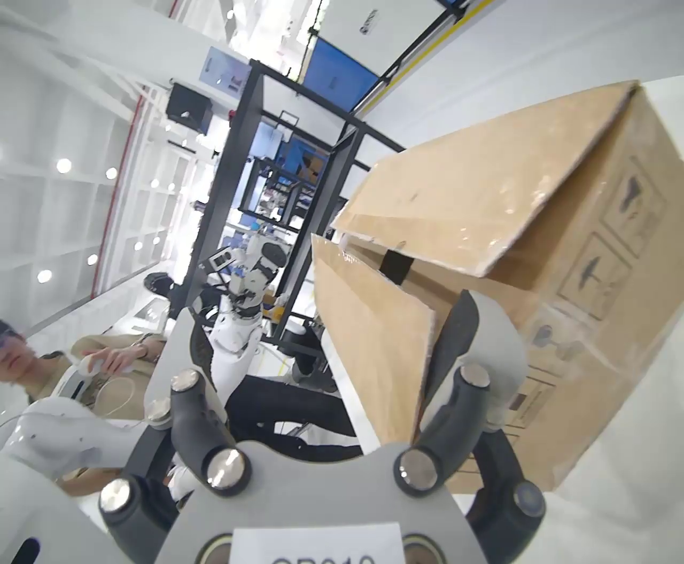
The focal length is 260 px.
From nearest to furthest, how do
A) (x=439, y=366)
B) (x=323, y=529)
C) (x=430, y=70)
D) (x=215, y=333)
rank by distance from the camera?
(x=323, y=529) → (x=439, y=366) → (x=215, y=333) → (x=430, y=70)

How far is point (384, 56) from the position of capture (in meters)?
2.81

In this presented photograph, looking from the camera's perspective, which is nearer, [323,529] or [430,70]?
[323,529]

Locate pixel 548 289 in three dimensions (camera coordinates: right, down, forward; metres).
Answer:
(0.107, 0.004, 0.122)

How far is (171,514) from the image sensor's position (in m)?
0.07

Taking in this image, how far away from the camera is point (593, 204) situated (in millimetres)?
111

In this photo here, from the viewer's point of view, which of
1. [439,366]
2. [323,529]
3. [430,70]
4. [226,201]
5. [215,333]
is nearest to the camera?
[323,529]

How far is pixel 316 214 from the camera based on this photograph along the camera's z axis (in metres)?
0.96

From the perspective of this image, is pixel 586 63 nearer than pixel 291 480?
No

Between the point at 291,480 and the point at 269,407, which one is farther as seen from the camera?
the point at 269,407

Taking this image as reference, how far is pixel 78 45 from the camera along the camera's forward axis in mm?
2430

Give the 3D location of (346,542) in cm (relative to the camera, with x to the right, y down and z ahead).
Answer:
(0.3, 5.3, 5.0)

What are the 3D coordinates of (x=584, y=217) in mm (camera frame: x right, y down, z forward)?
(121, -30, 113)

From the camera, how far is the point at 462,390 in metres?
0.07

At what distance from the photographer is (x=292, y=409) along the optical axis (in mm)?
973

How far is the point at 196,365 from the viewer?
90 mm

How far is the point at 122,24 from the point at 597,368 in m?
4.37

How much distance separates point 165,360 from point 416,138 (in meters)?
2.40

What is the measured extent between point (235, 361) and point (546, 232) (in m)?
0.62

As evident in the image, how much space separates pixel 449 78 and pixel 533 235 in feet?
7.97

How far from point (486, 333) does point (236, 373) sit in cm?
65.4

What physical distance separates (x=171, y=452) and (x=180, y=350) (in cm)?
3.2

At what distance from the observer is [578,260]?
120 mm
